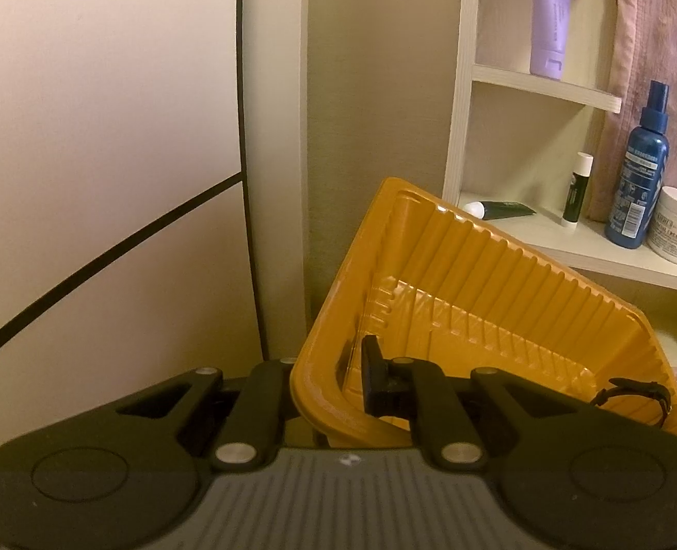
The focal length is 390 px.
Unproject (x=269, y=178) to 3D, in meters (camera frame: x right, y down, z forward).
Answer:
(-0.073, -0.100, 0.389)

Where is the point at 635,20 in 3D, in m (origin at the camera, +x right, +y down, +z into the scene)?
(0.264, -0.222, 0.207)

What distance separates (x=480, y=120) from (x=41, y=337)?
0.403 m

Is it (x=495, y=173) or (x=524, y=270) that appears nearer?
(x=524, y=270)

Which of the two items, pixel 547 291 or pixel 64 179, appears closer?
pixel 64 179

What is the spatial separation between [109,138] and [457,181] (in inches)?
10.10

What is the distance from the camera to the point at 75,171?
0.201m

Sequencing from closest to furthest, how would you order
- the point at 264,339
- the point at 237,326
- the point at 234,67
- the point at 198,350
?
the point at 234,67 < the point at 198,350 < the point at 237,326 < the point at 264,339

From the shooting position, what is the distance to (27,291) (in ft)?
0.603

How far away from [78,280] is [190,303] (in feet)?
0.433

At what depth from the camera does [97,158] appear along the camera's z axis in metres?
0.216

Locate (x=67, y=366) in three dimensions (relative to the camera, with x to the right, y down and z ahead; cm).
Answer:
(-19.5, 6.8, 22.2)

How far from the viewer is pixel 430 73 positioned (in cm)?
32.0

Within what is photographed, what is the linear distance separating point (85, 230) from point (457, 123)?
273 millimetres

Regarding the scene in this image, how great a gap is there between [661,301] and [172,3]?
1.905 feet

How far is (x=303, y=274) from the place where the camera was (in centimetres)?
44.0

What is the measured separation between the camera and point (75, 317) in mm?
225

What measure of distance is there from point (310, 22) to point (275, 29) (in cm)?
3.9

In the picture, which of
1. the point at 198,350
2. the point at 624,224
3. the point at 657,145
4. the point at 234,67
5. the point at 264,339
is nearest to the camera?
the point at 657,145

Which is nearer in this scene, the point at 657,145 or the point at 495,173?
the point at 657,145

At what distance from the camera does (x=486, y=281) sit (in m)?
0.265

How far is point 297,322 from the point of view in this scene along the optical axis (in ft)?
1.582

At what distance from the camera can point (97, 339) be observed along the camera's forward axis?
0.247m
